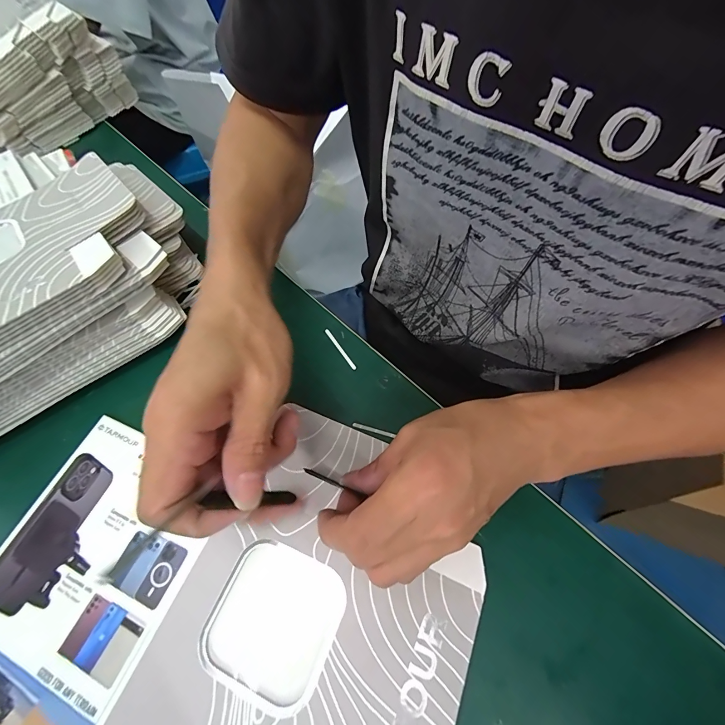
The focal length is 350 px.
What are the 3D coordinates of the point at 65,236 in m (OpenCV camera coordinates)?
(-0.218, -0.092, 0.257)

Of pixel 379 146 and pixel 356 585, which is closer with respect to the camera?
pixel 356 585

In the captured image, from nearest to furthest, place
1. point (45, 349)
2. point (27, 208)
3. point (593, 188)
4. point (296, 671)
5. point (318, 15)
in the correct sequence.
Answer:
1. point (593, 188)
2. point (296, 671)
3. point (318, 15)
4. point (45, 349)
5. point (27, 208)

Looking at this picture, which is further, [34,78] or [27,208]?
[34,78]

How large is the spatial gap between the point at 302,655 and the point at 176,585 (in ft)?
0.277

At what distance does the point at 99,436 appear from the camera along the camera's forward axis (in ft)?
0.837

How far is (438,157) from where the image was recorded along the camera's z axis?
20.4cm

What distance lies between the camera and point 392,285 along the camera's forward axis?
0.331 metres

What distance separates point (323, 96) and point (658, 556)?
1733 millimetres

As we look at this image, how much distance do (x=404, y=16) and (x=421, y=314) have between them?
0.657 ft

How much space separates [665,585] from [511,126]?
169.0cm

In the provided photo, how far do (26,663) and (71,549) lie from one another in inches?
2.18

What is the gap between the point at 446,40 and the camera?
16.2cm

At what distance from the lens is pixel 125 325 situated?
10.64 inches

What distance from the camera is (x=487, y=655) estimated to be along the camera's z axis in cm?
18.7

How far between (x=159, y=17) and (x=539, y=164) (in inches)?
33.70

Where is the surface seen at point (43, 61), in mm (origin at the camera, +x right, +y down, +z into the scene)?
(-347, -327, 381)

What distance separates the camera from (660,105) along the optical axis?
0.427 ft

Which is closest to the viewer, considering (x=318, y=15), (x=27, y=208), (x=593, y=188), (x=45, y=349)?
(x=593, y=188)

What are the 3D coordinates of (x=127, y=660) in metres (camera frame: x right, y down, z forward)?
(-0.129, 0.163, 0.192)

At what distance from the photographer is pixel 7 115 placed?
0.382 metres

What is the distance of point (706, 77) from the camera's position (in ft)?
0.395
